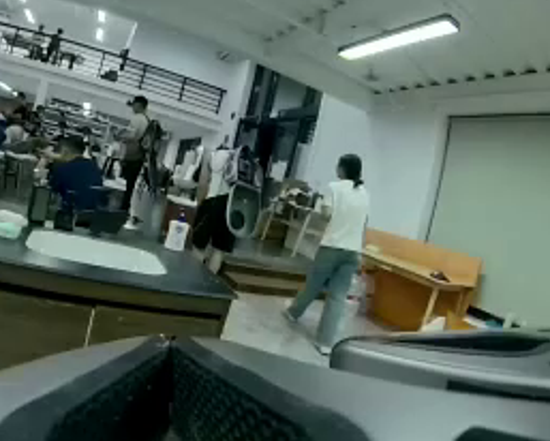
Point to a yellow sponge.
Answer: No yellow sponge visible
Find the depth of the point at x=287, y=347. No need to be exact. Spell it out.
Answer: Two hundred fifty-four centimetres
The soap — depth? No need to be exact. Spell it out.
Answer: Sixty-seven centimetres
